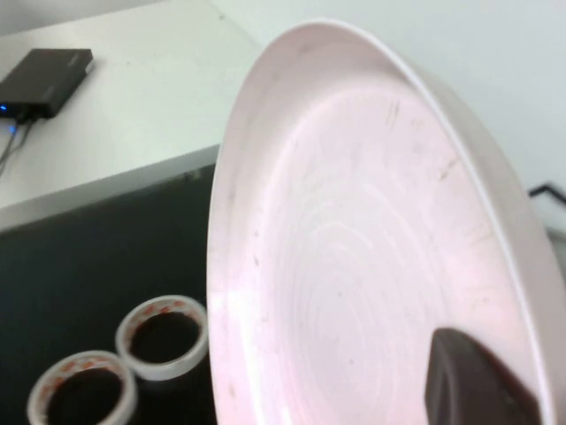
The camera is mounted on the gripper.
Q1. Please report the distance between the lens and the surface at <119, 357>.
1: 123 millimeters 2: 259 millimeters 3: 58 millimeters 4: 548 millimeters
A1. 4

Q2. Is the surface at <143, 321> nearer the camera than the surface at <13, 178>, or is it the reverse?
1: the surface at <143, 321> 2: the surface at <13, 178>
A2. 1

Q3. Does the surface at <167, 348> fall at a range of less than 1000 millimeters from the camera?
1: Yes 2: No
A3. 1

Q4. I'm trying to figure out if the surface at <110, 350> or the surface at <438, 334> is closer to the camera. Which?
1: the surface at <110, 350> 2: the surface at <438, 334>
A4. 2

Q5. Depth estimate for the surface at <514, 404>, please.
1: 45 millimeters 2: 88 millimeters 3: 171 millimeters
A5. 2

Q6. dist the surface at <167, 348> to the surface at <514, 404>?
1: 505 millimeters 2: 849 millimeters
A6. 1

